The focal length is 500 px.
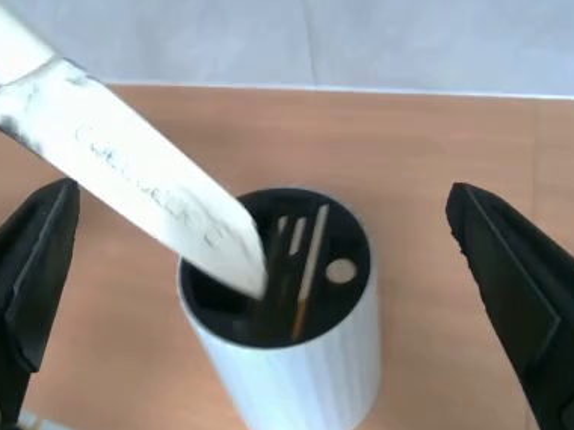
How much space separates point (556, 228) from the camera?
1.950 ft

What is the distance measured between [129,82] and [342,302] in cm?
77.9

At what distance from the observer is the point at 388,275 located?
1.905 feet

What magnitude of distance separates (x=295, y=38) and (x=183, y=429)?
1.914 feet

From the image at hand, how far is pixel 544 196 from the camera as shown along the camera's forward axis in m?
0.63

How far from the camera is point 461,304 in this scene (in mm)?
545

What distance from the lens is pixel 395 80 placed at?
78.8 centimetres

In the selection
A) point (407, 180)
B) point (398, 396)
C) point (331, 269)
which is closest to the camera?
point (331, 269)

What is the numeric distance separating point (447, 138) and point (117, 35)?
0.59 meters

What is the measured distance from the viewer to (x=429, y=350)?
0.52 m

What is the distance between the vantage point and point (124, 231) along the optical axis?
68.9 centimetres

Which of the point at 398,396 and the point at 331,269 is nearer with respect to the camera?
the point at 331,269

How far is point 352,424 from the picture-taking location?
0.44 metres

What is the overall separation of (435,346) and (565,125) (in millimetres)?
378

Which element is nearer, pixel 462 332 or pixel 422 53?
pixel 462 332

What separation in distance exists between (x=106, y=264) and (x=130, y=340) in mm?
133

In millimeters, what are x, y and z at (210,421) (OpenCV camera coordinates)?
(-78, 210, 496)

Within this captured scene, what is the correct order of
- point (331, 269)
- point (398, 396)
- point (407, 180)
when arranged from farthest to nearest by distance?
1. point (407, 180)
2. point (398, 396)
3. point (331, 269)

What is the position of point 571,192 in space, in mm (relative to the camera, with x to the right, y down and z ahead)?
(335, -27, 626)

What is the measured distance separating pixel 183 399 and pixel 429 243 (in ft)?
1.08

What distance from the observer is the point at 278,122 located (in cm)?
80.9

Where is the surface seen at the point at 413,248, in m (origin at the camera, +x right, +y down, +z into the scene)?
(0.145, 0.039, 0.599)

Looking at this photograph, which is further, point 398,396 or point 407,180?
point 407,180
